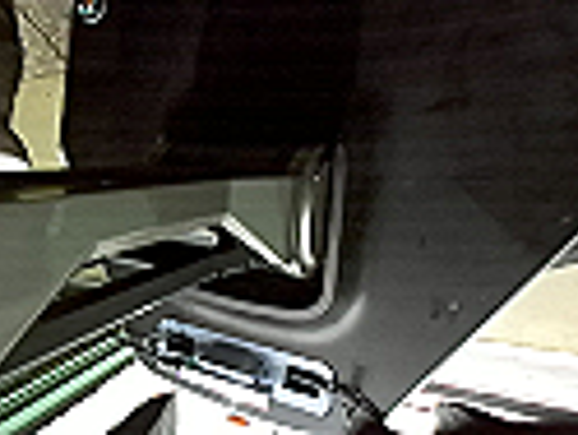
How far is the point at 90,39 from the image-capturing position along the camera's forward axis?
545 millimetres

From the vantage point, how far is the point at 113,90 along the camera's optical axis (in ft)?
1.767

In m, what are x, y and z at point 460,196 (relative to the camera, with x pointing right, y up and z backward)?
(0.147, 0.018, -0.376)

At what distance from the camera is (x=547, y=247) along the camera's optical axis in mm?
356

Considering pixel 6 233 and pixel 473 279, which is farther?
pixel 473 279

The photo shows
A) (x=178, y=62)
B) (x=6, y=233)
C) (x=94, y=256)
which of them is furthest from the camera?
(x=178, y=62)

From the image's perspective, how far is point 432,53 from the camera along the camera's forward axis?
0.379 meters

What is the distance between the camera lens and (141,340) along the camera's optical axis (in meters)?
0.543

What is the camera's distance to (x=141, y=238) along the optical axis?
20.7 centimetres

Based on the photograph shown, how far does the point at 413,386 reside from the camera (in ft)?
1.325

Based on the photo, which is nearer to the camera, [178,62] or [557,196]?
[557,196]

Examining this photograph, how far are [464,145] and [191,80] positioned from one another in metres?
0.307

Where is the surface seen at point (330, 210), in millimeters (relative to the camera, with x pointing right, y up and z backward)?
(37, 6, -383)

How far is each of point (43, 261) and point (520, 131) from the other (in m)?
0.360

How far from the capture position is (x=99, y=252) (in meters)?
0.180

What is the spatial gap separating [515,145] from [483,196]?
48mm

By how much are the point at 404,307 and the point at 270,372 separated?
0.555ft

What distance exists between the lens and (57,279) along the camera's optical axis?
16.3cm

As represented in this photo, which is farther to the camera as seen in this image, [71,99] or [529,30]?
[71,99]

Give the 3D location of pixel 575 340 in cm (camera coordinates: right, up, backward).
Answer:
(41.5, -17.9, -64.5)

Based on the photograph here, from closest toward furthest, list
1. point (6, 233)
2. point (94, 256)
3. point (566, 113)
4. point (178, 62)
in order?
point (6, 233), point (94, 256), point (566, 113), point (178, 62)

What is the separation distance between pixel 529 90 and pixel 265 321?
0.321 meters

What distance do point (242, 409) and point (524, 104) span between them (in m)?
0.423
